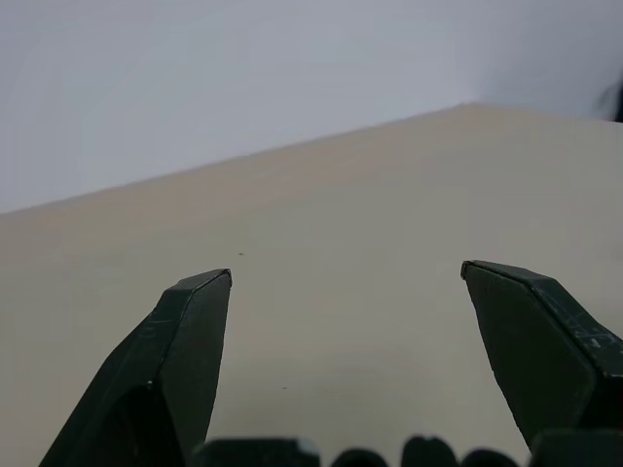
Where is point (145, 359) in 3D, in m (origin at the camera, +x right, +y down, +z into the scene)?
(-0.027, 0.020, 0.062)

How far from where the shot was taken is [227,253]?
13.13 inches

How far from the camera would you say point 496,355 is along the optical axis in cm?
8.7

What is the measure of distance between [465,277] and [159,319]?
7.9 cm

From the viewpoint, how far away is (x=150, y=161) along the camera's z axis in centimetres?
52.2

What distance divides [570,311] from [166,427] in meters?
0.07

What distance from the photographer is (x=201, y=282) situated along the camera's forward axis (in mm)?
83

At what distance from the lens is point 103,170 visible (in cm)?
50.0

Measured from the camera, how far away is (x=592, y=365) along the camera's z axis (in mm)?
60

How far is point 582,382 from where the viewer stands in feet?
0.20

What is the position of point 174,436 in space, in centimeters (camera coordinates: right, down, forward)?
(-2.2, 3.3, 6.2)

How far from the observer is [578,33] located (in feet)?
2.80

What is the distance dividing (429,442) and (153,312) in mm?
53

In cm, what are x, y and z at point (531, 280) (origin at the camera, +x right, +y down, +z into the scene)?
(4.5, 0.9, 7.7)

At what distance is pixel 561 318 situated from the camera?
0.07 metres
